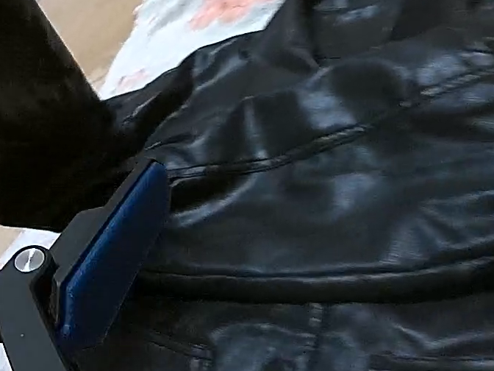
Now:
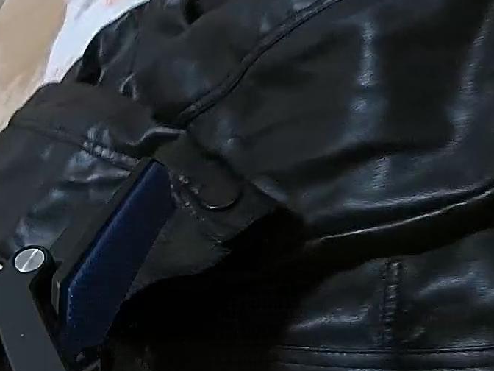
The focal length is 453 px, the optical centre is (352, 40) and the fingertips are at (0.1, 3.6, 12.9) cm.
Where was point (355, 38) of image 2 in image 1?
out of view
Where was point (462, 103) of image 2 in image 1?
out of view
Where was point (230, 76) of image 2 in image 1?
[378, 117]
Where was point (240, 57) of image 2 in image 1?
[395, 102]
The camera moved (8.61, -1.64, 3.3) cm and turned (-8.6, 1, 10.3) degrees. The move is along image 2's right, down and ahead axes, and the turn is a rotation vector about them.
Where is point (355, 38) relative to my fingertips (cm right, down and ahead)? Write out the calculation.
Match in image 1: out of view, so can't triangulate
Depth by eye ≈ 20.0 cm
Right of the camera = (x − centre x) × depth ÷ focal length = (355 − 352) × 20.0 ÷ 453 = 0.1 cm
Down from the camera = (y − centre y) × depth ÷ focal length = (38 − 40) × 20.0 ÷ 453 = -0.1 cm
Offset = (right, down, depth) − fingertips = (0.1, -0.1, 20.0) − (0.1, 3.6, 12.9) = (0.0, -3.7, 7.1) cm
Between the fingers? no
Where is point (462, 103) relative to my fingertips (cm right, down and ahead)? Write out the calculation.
Match in image 1: out of view, so can't triangulate
Depth by eye ≈ 17.2 cm
Right of the camera ≈ 4.3 cm
Down from the camera ≈ 2.5 cm
Offset = (right, down, depth) − fingertips = (4.3, 2.5, 17.2) − (0.1, 3.6, 12.9) = (4.2, -1.1, 4.3) cm
Between the fingers? no
